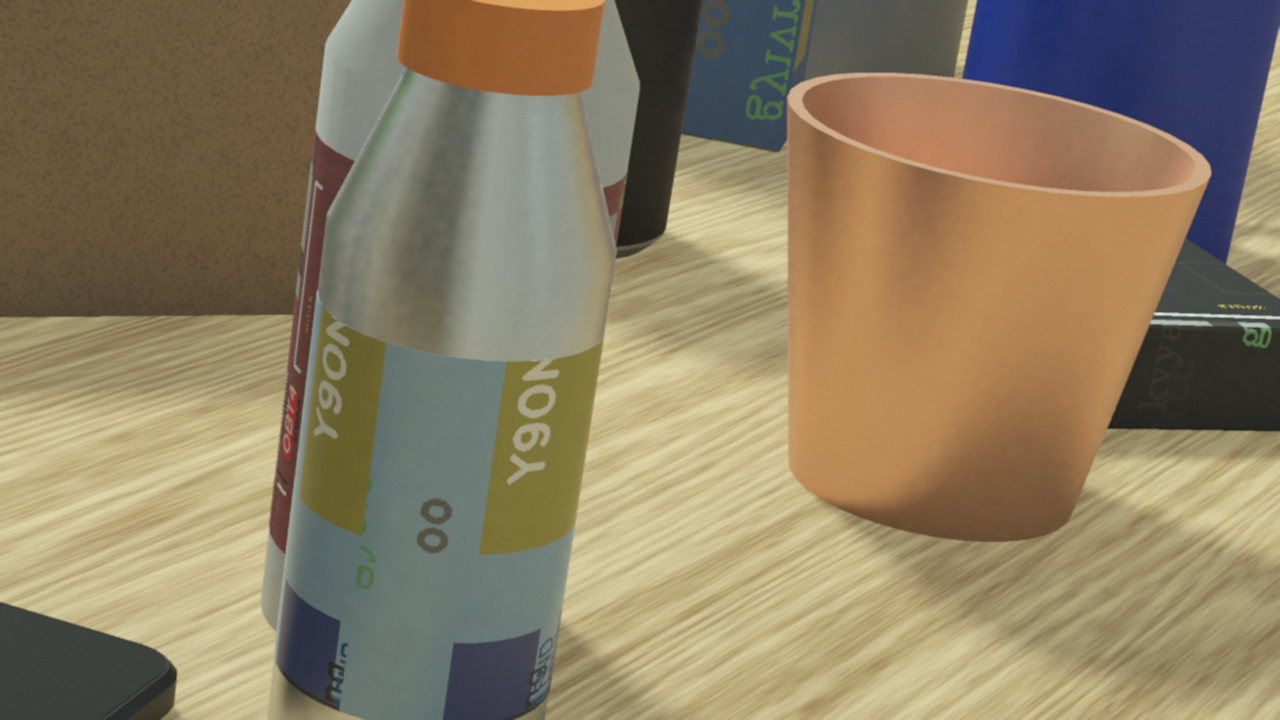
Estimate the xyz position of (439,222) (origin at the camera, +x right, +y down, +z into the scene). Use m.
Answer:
(-0.030, -0.020, 0.434)

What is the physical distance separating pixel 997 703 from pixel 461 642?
0.12 m

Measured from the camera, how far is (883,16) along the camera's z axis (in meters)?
0.97

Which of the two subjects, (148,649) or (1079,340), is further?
(1079,340)

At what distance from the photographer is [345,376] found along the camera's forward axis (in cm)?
44.5

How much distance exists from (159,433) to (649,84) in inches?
7.60

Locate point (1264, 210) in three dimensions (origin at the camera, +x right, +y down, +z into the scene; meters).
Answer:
(0.193, -0.046, 0.910)

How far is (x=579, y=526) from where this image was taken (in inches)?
23.02

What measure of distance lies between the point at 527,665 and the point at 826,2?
53.7cm

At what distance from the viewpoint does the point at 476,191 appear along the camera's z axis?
0.43m

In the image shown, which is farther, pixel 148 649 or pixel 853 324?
pixel 853 324

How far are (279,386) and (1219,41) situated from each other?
0.973 feet

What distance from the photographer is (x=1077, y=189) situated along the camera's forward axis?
0.65m

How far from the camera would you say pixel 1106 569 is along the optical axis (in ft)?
1.99

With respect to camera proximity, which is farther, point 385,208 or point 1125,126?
point 1125,126

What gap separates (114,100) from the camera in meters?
0.64

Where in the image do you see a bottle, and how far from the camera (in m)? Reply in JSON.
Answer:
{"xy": [451, 379], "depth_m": 0.438}

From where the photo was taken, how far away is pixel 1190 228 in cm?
81.1
